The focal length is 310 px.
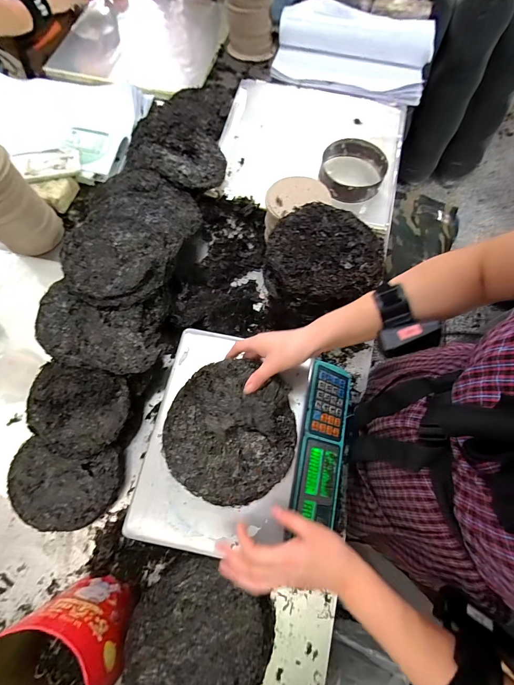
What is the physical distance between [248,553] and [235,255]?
64.0 cm

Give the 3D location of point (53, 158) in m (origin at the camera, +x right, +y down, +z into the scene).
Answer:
(-0.532, -0.477, 0.830)

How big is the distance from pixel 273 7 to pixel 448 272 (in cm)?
126.7

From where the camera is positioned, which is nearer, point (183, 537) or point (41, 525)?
point (183, 537)

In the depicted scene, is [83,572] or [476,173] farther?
[476,173]

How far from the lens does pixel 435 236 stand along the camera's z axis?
1.030 m

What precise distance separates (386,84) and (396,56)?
0.467 ft

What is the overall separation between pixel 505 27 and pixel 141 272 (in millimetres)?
1800

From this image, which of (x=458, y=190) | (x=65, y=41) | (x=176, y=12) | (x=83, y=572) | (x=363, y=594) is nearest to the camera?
(x=363, y=594)

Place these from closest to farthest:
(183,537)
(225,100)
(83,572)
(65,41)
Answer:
1. (183,537)
2. (83,572)
3. (225,100)
4. (65,41)

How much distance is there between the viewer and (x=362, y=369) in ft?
2.269

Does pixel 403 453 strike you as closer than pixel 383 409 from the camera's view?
Yes

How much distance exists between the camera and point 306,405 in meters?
0.501

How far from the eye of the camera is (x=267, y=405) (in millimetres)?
446

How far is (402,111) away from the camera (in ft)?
3.335

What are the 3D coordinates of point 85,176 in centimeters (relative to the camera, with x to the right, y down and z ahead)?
(-45.8, -43.9, 84.4)

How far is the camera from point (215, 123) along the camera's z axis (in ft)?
3.065

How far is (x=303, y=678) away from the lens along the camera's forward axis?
49.3 cm

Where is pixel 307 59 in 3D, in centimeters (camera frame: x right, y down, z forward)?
(17.5, -96.0, 108.0)

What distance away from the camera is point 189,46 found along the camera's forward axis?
1.246 m

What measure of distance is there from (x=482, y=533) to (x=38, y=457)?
70.0 centimetres

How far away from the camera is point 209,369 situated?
45.1 centimetres

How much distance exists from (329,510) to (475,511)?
290 mm
